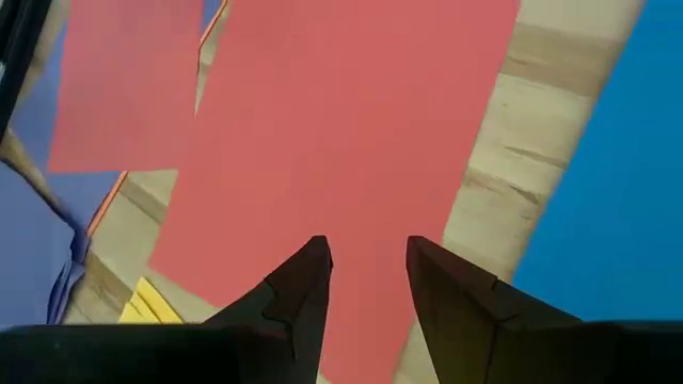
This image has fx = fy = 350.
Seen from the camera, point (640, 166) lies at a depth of 16.8 cm.
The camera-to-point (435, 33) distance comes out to 22.2 cm.
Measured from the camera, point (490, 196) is 19.8 cm away.
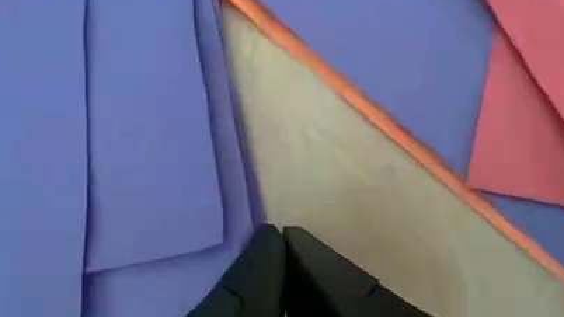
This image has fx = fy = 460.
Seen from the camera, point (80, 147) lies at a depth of 12.0 cm.
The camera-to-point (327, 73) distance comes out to 11.5 cm.
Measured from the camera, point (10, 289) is 11.7 cm away.
